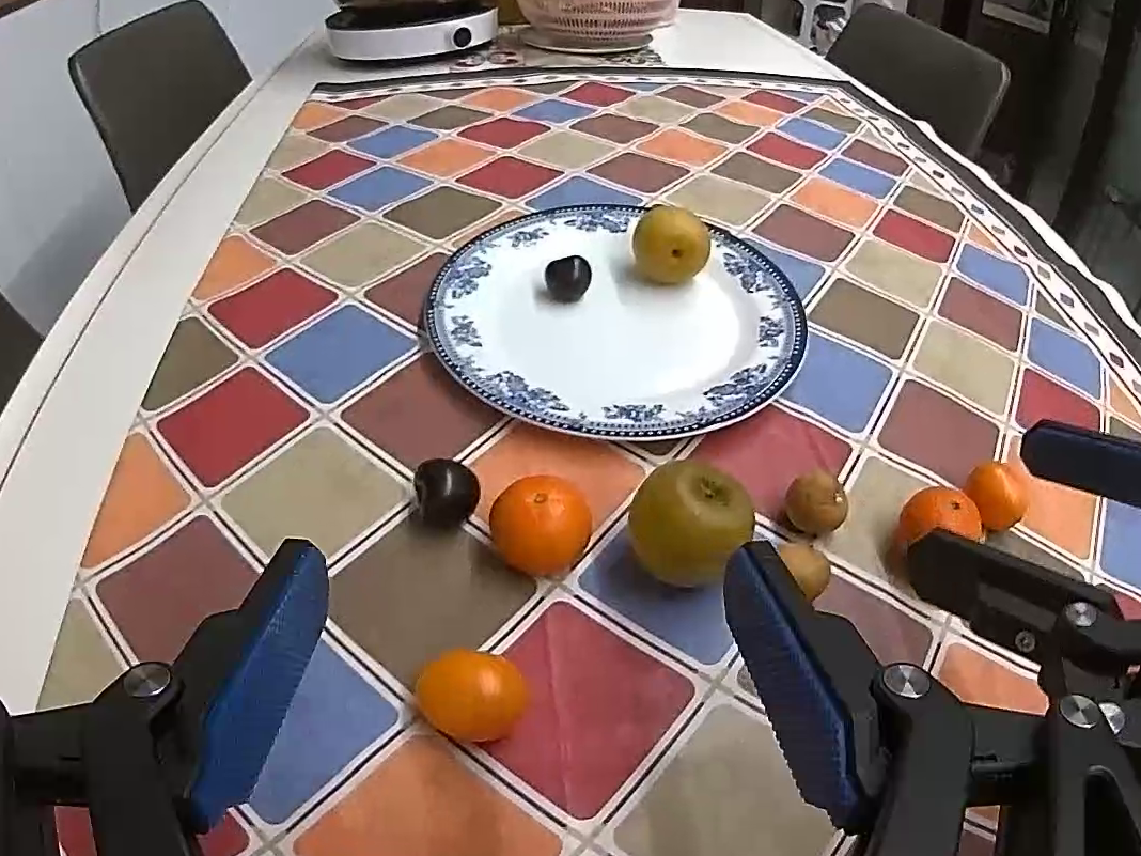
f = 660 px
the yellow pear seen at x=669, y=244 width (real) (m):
0.048
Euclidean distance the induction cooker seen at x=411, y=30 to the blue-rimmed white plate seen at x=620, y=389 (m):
0.651
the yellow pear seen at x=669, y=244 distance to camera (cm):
37.6
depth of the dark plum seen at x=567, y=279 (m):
0.379
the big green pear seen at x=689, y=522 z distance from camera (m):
0.226
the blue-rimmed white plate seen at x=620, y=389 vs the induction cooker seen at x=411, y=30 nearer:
blue-rimmed white plate
